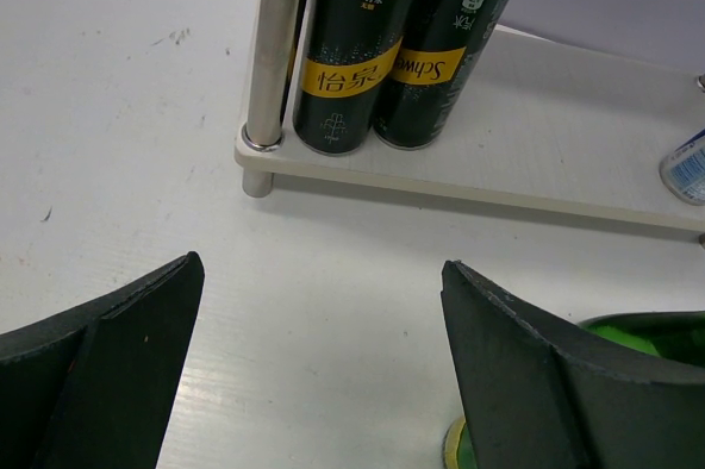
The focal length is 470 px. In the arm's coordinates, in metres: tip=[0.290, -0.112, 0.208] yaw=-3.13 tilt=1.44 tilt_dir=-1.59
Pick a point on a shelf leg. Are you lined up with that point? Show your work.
Shelf leg: at (272, 44)
Going straight down, the gripper lands at: (256, 389)
Gap right in the picture ≈ -0.023 m (measured in the arm's xy plane; from this camera angle, the point appears right of the landing spot)
Gap up in the picture ≈ 0.147 m
Picture right, in the arm's axes = (cos(yaw), sin(yaw)) = (cos(-3.13), sin(-3.13)) = (-1.000, -0.012)
Picture up, in the arm's axes = (-sin(yaw), cos(yaw)) = (0.012, -1.000)
Move = gap right × picture right + gap up × picture up = -0.023 × (-1.000, -0.012) + 0.147 × (0.012, -1.000) = (0.025, -0.147) m
Target = tip + move = (0.290, -0.112) + (0.025, -0.147) = (0.315, -0.259) m
Distance to move = √(0.025² + (-0.147)²) = 0.149 m
Lined up (within 0.02 m)? 0.149 ≥ 0.02, so no
